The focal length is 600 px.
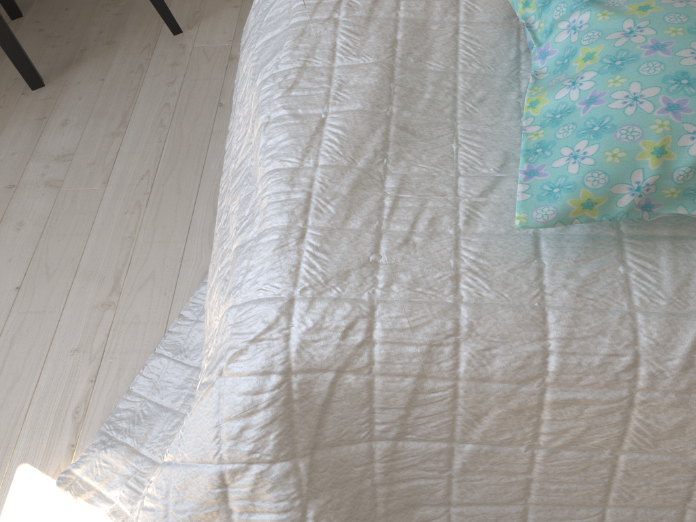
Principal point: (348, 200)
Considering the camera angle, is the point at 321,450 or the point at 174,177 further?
the point at 174,177

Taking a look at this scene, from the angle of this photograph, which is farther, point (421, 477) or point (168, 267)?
point (168, 267)

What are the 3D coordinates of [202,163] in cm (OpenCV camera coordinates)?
(-34, -9, 141)

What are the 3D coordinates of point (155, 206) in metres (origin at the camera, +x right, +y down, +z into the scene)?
(-0.43, 0.01, 1.34)

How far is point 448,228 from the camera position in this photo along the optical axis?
25.1 inches

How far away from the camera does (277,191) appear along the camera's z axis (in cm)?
68

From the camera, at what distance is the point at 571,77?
63 cm

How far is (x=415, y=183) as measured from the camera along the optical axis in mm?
674

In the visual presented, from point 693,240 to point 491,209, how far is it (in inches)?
7.8

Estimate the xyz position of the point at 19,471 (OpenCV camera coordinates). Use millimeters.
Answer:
(-561, 462, 1023)

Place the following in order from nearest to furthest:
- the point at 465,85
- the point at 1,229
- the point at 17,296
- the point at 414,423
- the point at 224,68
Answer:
the point at 414,423 → the point at 465,85 → the point at 17,296 → the point at 1,229 → the point at 224,68

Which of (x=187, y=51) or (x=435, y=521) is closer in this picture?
(x=435, y=521)

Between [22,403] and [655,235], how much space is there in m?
1.08

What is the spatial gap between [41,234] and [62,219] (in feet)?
0.17

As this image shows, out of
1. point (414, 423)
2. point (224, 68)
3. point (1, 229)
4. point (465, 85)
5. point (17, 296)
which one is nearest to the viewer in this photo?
point (414, 423)

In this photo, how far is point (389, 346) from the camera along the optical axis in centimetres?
58

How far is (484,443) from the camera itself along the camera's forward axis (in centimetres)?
60

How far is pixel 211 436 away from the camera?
0.60m

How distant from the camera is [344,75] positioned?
30.1 inches

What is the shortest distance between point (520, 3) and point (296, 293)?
17.3 inches

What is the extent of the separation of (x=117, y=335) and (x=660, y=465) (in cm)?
94

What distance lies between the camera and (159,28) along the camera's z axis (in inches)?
68.5

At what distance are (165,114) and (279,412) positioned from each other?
110cm
